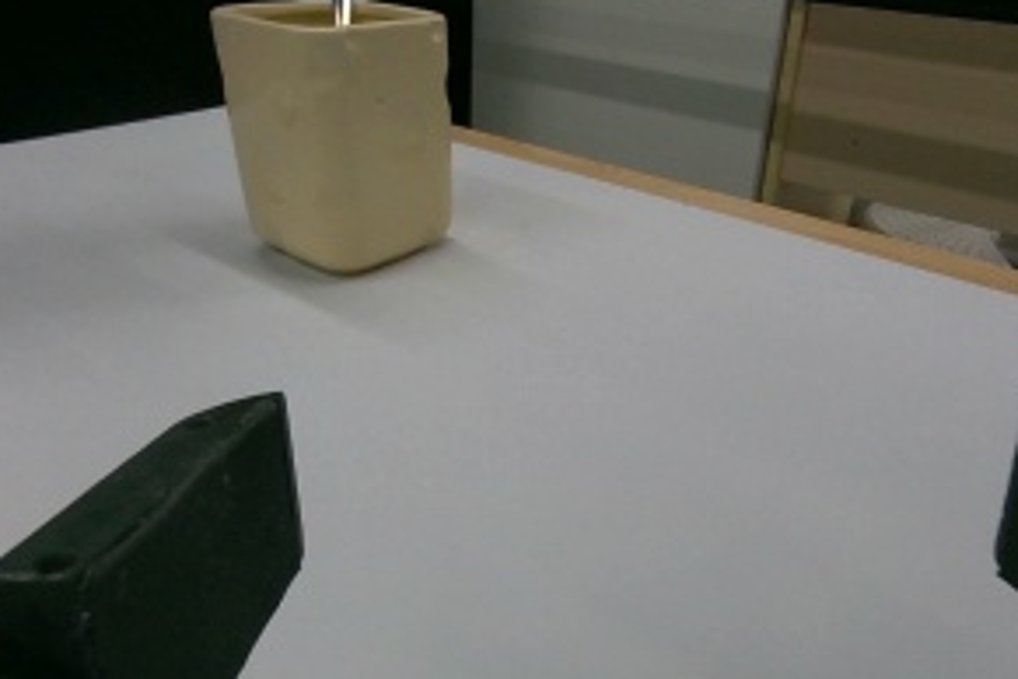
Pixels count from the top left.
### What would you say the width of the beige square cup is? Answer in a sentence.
Measured across, the beige square cup comes to 9.9 cm.

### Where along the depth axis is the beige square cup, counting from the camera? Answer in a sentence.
The distance between the lens and the beige square cup is 31.0 cm.

